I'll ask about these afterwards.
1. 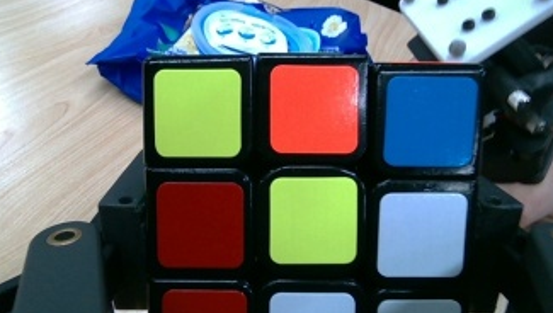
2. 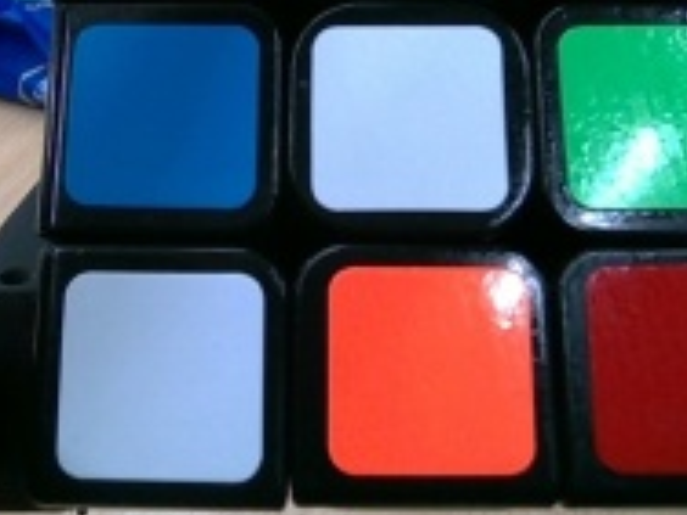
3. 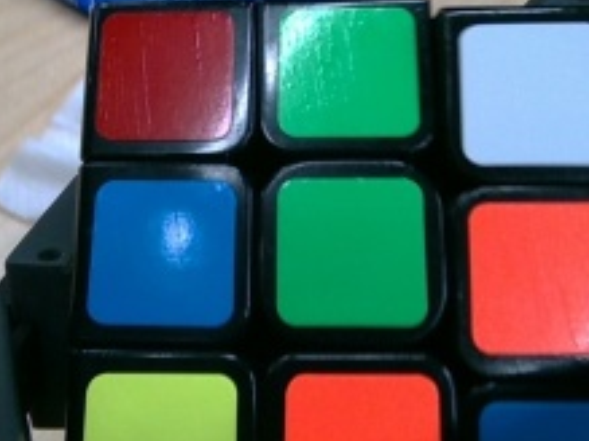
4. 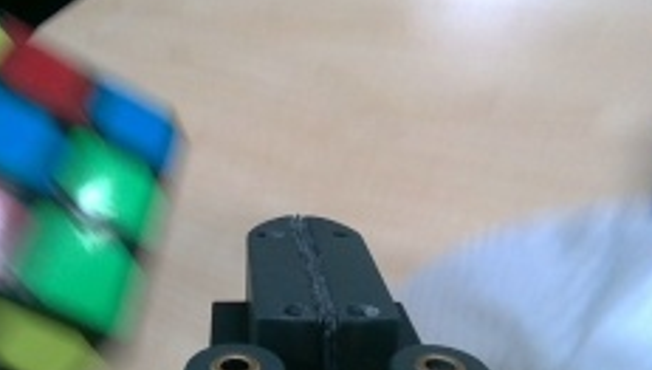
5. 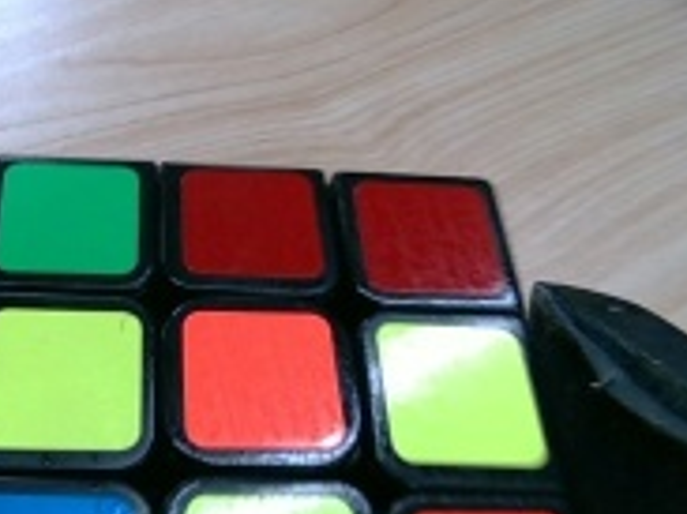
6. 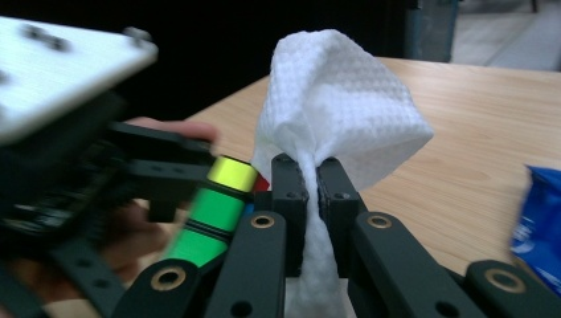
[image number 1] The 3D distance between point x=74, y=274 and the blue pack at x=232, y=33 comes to 26 cm.
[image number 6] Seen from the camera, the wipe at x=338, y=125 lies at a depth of 10 cm.
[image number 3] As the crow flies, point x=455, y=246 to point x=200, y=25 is 4 cm.
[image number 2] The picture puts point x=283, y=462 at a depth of 7 cm.
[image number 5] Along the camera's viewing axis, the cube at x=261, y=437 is 7 cm out.
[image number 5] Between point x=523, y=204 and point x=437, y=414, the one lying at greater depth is point x=523, y=204.
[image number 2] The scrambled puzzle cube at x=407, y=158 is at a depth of 7 cm.
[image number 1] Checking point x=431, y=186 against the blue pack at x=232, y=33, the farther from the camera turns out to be the blue pack at x=232, y=33.
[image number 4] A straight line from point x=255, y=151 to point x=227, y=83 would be 7 cm long.
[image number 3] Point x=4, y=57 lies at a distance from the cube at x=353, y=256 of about 21 cm.
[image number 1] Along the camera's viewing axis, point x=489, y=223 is 8 cm out.
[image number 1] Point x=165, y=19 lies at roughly 31 cm from the camera.
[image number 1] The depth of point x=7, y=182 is 20 cm.
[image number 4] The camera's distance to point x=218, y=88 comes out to 36 cm.
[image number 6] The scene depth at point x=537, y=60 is 173 cm.
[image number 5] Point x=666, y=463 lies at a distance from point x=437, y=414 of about 2 cm.
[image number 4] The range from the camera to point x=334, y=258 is 9 cm.
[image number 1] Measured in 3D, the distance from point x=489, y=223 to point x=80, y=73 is 29 cm.
